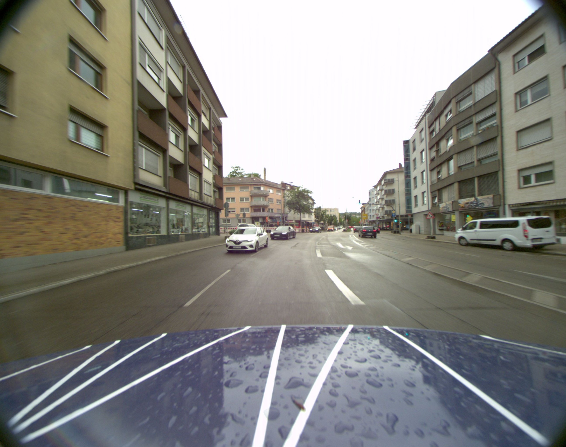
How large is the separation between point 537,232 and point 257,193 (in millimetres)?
44792

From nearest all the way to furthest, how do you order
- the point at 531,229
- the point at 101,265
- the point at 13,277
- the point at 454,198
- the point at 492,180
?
the point at 13,277 < the point at 101,265 < the point at 531,229 < the point at 492,180 < the point at 454,198

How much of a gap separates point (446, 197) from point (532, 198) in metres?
8.64

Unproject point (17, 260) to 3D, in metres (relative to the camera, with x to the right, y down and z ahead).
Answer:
(-8.59, 1.10, 6.40)

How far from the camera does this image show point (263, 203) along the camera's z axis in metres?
49.9

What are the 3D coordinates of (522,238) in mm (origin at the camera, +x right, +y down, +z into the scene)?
(13656, 745, 11404)

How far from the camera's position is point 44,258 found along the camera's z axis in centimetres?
712

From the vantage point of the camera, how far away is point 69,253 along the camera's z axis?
7970 mm

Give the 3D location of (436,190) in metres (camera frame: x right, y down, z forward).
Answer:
(19.15, -4.39, 25.04)

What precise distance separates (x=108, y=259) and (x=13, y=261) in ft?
9.19

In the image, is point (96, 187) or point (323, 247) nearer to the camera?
point (96, 187)

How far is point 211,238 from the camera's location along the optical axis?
73.1 ft

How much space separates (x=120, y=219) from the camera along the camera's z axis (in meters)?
10.5

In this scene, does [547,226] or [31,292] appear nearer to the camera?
[31,292]

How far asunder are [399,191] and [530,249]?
44.9m

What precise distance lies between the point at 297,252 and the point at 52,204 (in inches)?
416

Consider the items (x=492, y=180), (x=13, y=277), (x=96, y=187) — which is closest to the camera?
(x=13, y=277)

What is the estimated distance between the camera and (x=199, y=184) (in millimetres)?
19514

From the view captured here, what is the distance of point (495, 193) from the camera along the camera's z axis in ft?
56.4

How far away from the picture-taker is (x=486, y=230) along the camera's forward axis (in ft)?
43.7

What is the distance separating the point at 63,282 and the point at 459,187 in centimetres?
2822

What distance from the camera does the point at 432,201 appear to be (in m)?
26.2

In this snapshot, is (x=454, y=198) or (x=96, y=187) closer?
(x=96, y=187)
